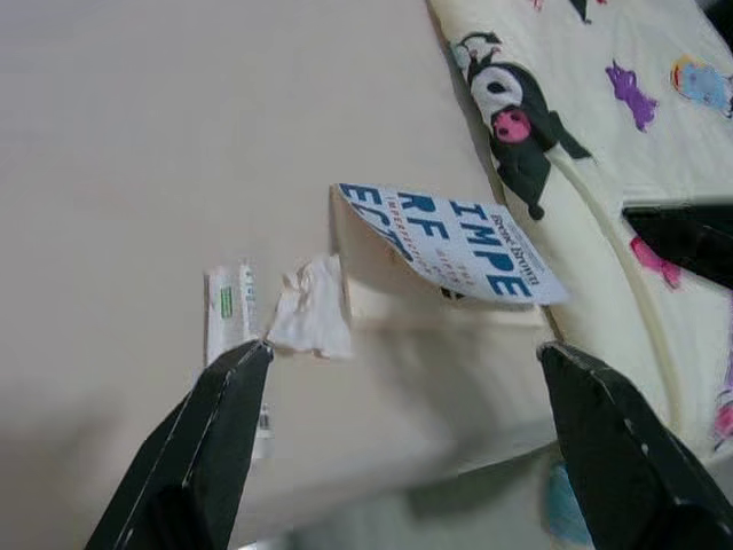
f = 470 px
point 217,385 z-depth: 86 mm
point 488,45 depth (from camera): 554 mm
farther from camera (the white wrapper strip at 231,316 vs point 537,422): Point 537,422
distance camera to point 533,305: 448 mm
less depth (point 263,50 vs point 337,460): Point 337,460
